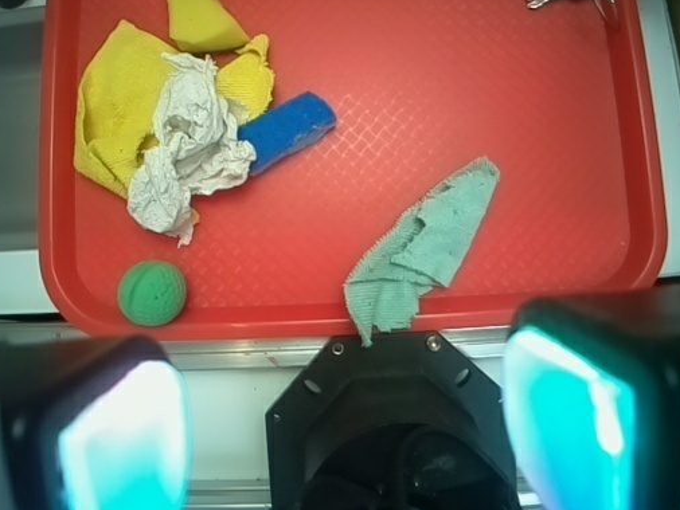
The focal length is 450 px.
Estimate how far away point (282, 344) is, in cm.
29.9
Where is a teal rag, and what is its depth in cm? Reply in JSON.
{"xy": [432, 243], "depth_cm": 28.9}
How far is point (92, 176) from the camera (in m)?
0.295
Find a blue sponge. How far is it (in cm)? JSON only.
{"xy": [288, 126], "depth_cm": 29.6}
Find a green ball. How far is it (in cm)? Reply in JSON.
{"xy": [151, 291], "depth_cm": 27.3}
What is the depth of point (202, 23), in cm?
29.5
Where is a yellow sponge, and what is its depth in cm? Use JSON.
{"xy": [198, 7], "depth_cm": 29.6}
